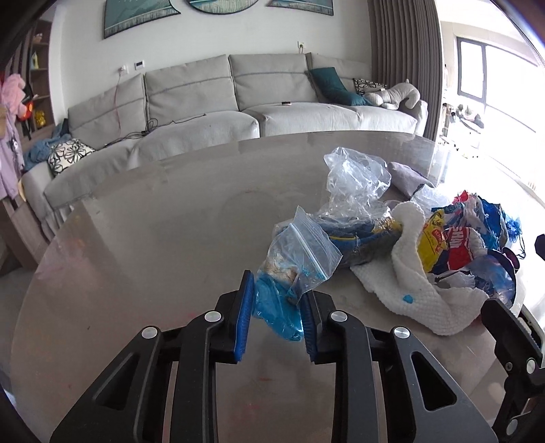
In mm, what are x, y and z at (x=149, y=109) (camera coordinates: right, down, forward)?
(-1019, -965, 1288)

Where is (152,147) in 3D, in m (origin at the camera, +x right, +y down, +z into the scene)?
(-0.681, -0.456, 0.976)

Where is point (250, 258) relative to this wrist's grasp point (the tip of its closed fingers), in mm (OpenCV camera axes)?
(-24, -2, 91)

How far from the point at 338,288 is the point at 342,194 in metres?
0.119

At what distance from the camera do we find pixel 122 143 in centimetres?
100.2

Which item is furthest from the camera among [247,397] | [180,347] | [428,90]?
[428,90]

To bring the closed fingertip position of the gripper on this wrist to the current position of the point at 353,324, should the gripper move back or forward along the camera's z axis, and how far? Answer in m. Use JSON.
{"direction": "back", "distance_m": 0.059}

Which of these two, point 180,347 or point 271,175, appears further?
point 271,175

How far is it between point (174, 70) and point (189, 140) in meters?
0.956

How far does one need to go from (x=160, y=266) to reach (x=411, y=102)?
227.6 cm

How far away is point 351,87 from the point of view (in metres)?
1.721

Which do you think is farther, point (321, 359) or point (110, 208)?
point (110, 208)

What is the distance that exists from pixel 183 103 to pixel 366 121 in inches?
56.72

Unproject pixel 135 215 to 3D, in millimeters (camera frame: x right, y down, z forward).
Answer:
(-242, -22, 309)

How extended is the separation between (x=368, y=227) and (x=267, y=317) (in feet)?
0.457

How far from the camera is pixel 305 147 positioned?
502 millimetres

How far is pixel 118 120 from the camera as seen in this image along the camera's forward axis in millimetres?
1196

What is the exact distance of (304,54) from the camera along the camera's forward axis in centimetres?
156.2

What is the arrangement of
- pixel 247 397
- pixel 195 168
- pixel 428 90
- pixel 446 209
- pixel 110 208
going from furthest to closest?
pixel 428 90 → pixel 195 168 → pixel 110 208 → pixel 446 209 → pixel 247 397

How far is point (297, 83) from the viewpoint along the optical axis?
158.3 cm

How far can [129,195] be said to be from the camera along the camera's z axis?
379 millimetres

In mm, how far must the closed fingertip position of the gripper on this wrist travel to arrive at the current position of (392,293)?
110

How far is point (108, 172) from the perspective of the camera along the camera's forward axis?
92.7cm

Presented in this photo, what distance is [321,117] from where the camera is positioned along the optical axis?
1212mm

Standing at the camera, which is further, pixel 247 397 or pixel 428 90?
pixel 428 90

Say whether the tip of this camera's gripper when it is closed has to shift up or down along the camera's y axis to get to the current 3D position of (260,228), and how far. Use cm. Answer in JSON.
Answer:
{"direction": "up", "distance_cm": 3.4}

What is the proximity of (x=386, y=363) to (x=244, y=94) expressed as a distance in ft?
6.180
